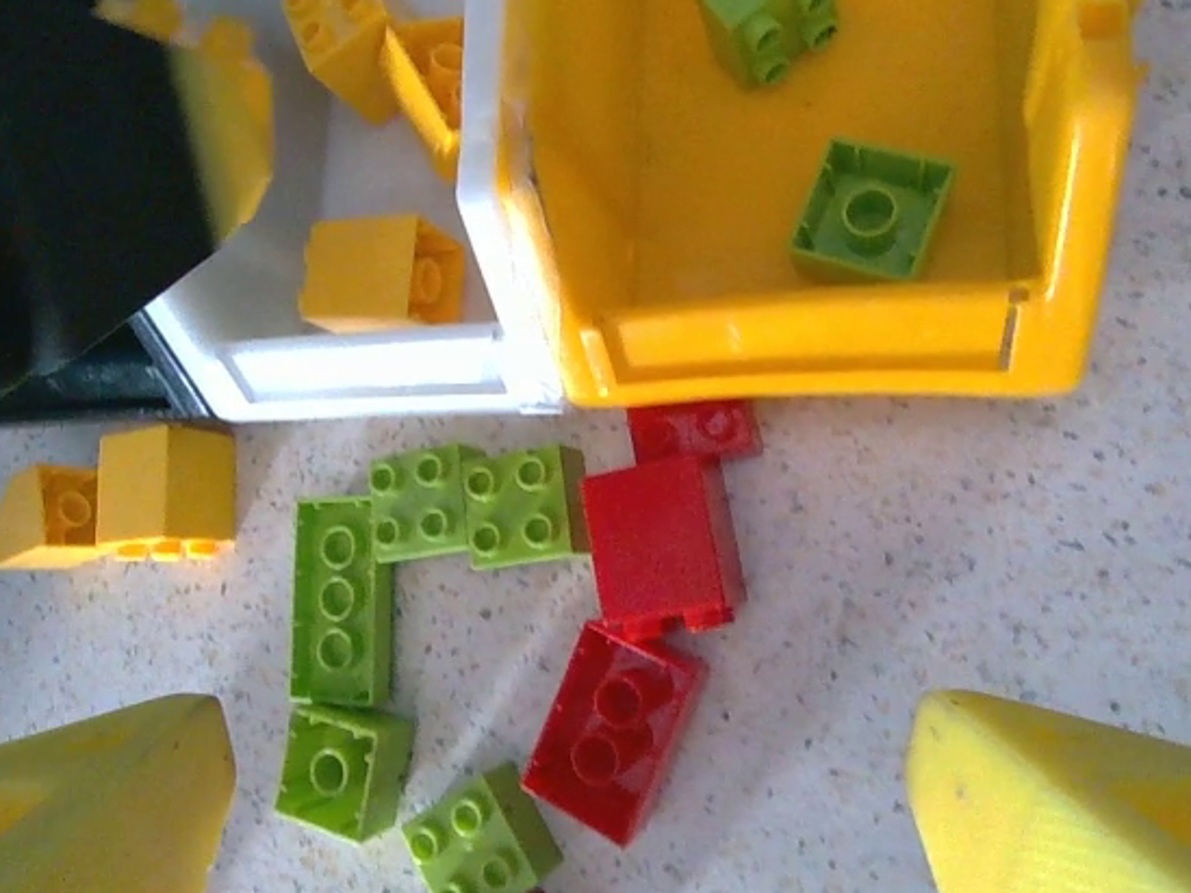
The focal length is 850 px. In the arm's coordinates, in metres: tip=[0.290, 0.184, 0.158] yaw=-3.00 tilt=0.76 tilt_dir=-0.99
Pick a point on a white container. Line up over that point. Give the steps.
White container: pixel (356, 360)
Spot straight below the gripper: (773, 657)
Offset right in the image ~ -0.105 m
Offset up in the image ~ 0.083 m
Image right, in the arm's axes = (cos(yaw), sin(yaw)) = (cos(-3.00), sin(-3.00)) = (-0.990, -0.141)
Image up, in the arm's axes = (-sin(yaw), cos(yaw)) = (0.141, -0.990)
Move = offset right * image right + offset up * image up = -0.105 * (-0.990, -0.141) + 0.083 * (0.141, -0.990) = (0.116, -0.067) m
New position = tip + move = (0.290, 0.184) + (0.116, -0.067) = (0.406, 0.117) m
Length of the move = sqrt(0.116**2 + (-0.067)**2) = 0.134 m
Lined up before moving (within 0.02 m)? 0.134 >= 0.02, so no
